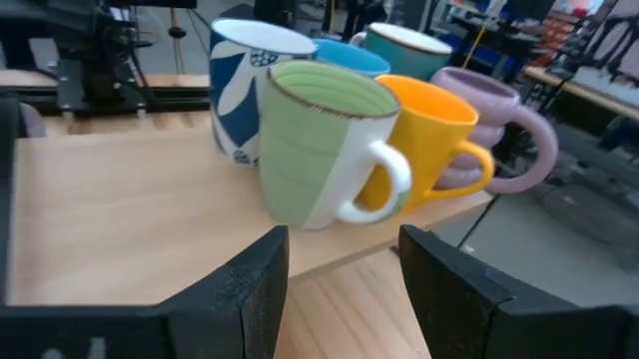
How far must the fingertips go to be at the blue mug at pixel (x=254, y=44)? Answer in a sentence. The Euclidean distance from the gripper fingertips to the blue mug at pixel (x=254, y=44) is 17.6 centimeters.
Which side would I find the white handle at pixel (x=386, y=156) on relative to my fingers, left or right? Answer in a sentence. To grasp the white handle at pixel (x=386, y=156), the jaws have to slide right.
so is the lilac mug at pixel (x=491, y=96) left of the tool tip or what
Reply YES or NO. NO
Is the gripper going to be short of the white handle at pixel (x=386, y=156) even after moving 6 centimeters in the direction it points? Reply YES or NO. YES
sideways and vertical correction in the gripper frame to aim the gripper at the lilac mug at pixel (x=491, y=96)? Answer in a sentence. The alignment correction needed for the lilac mug at pixel (x=491, y=96) in the gripper's own frame is 14.3 centimeters to the right and 2.6 centimeters up.
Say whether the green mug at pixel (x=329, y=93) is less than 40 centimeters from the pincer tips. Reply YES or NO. YES
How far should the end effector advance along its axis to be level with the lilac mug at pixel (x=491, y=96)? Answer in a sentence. Counting only the direction the gripper points, the lilac mug at pixel (x=491, y=96) is ahead of the jaw tips by 19.7 centimeters.
